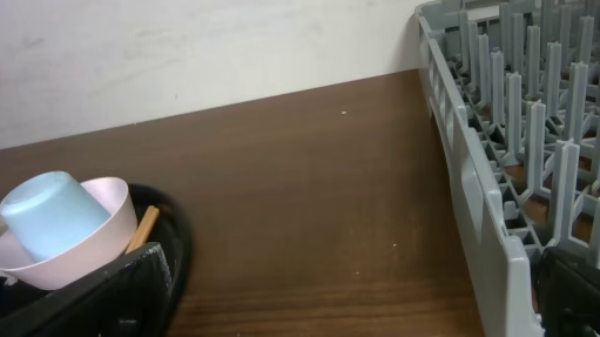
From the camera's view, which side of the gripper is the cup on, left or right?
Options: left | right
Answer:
left
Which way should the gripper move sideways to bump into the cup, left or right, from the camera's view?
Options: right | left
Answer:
left
